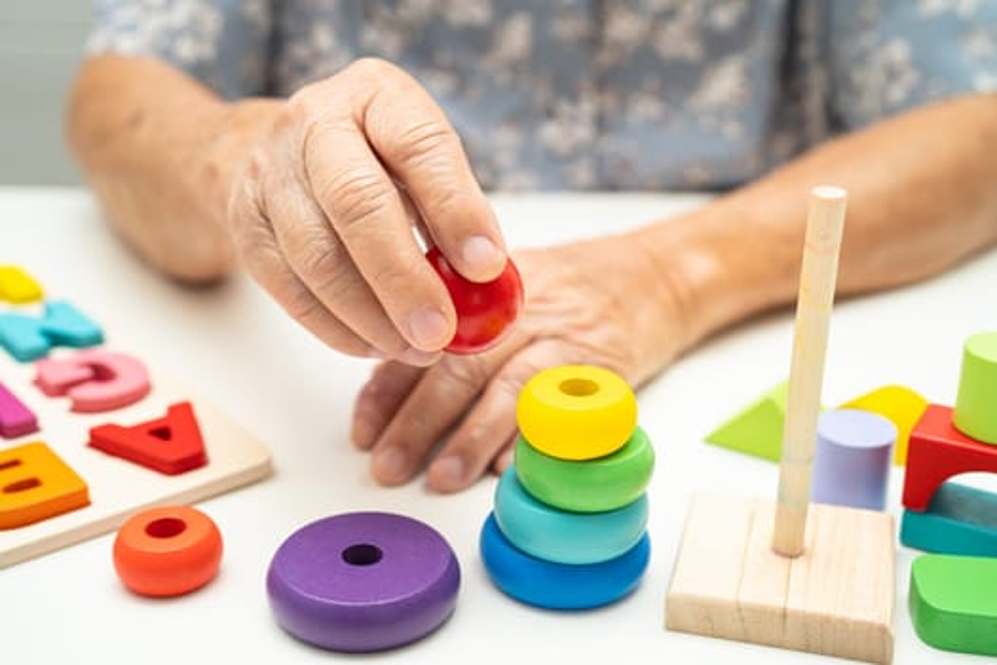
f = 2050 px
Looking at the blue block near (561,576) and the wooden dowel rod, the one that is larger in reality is the wooden dowel rod.
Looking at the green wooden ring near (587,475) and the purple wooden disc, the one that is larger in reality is the purple wooden disc.
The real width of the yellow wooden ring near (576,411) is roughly 0.044 m.
